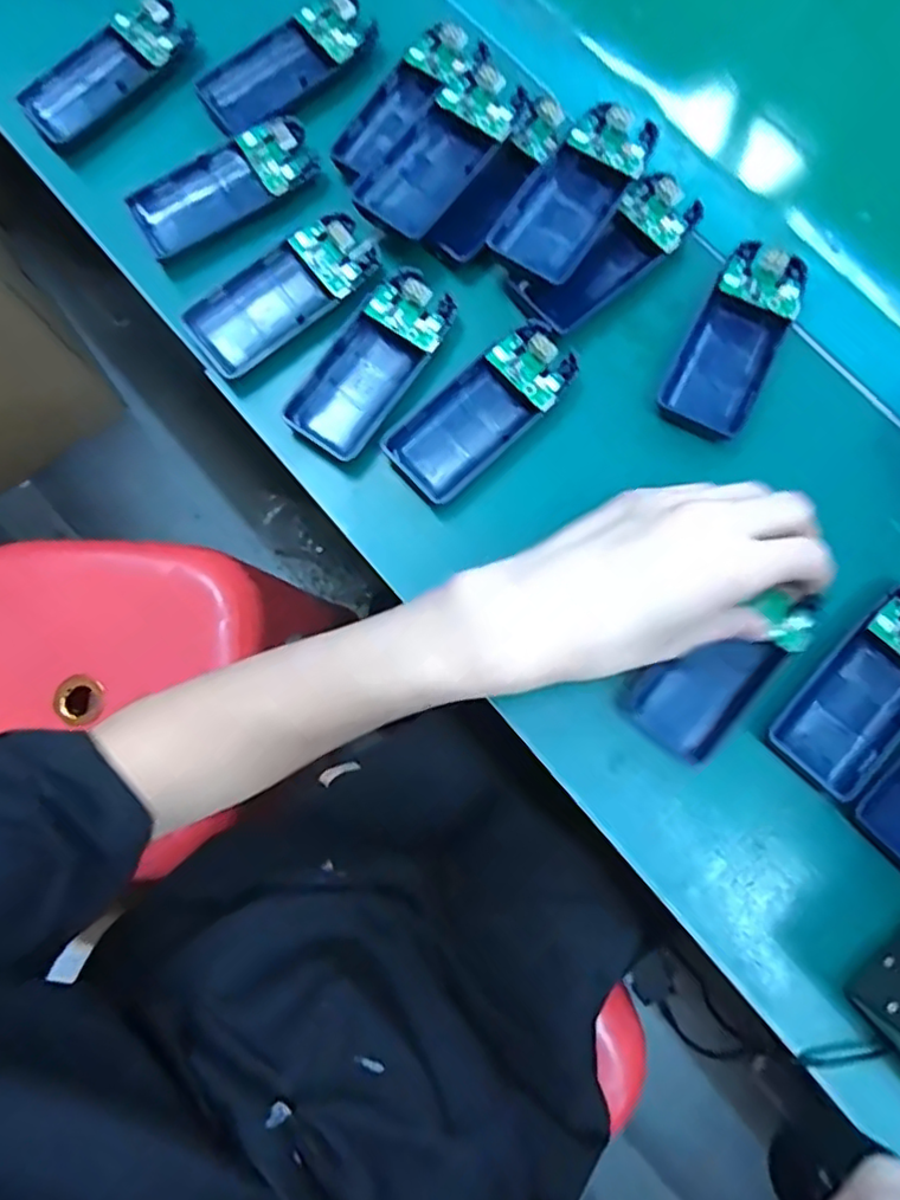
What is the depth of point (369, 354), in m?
0.344
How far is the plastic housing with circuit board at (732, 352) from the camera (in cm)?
35.6
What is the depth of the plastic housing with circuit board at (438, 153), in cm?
35.8
